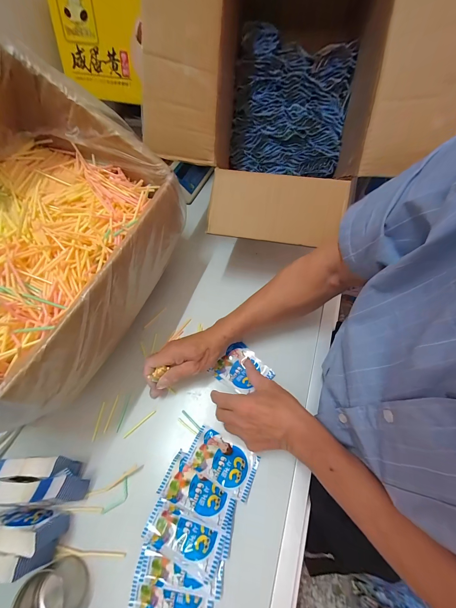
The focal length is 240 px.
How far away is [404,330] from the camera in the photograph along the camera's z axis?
242 mm

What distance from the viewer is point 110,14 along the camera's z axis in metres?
0.475

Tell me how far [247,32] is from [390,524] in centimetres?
90.3

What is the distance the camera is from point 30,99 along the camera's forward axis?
36.9 centimetres

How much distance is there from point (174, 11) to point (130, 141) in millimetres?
225

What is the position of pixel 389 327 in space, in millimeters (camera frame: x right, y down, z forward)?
(172, 25, 261)

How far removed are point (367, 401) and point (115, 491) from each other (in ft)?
1.285

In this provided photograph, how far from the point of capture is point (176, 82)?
0.403 metres

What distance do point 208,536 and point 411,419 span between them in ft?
0.975

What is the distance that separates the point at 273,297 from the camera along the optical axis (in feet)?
1.260

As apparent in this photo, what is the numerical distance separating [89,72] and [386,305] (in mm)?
759

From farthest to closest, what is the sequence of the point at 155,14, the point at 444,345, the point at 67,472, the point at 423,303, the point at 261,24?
1. the point at 261,24
2. the point at 155,14
3. the point at 67,472
4. the point at 423,303
5. the point at 444,345

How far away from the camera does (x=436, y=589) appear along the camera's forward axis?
0.231 meters

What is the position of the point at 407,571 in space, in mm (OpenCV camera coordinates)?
(180, 269, 245)

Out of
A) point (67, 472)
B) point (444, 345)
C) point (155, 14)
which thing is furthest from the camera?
point (155, 14)

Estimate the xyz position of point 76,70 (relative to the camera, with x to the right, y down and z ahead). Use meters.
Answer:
(-0.338, -0.522, 0.544)

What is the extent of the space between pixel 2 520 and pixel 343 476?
0.434 metres

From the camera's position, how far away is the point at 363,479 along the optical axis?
0.920 ft

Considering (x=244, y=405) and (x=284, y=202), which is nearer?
(x=244, y=405)

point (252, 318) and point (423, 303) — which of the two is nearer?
point (423, 303)

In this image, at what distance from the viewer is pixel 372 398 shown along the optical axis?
271mm

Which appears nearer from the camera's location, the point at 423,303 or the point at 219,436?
the point at 423,303

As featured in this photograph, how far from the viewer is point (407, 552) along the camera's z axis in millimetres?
245
